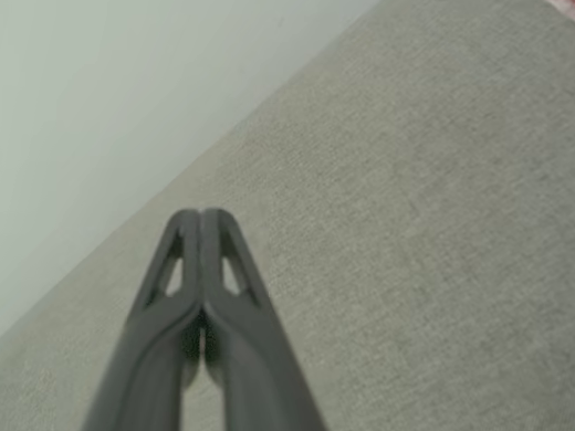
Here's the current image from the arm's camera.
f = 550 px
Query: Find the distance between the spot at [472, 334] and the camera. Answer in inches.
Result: 8.0
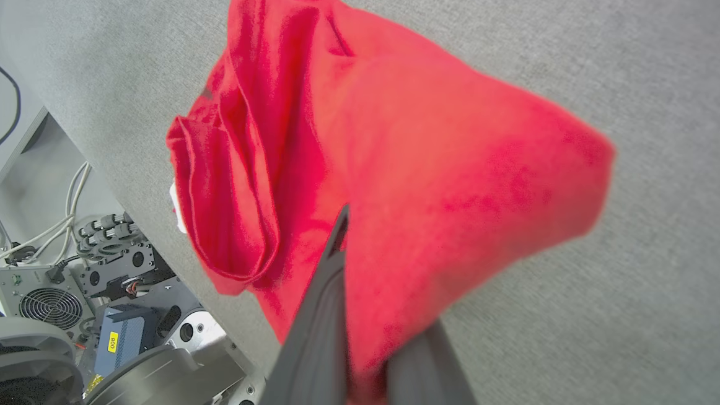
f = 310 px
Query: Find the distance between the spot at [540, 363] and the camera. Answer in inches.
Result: 6.1
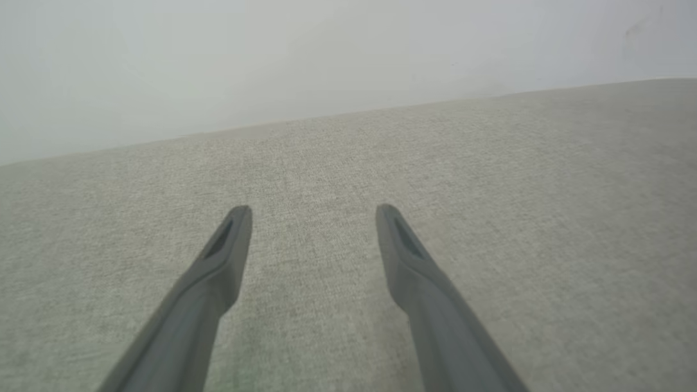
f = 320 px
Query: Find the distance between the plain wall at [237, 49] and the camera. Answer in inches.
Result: 16.6
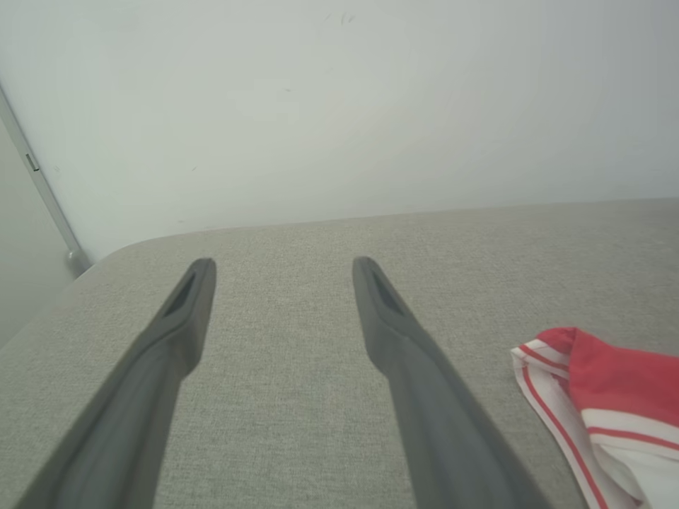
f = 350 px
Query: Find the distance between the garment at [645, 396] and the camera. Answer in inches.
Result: 7.9
